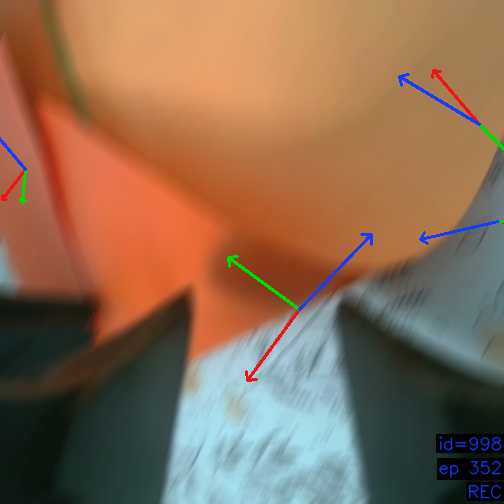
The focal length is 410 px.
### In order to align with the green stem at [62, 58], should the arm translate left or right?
Left.

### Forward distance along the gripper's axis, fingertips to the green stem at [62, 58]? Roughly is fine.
Approx. 18 centimeters.

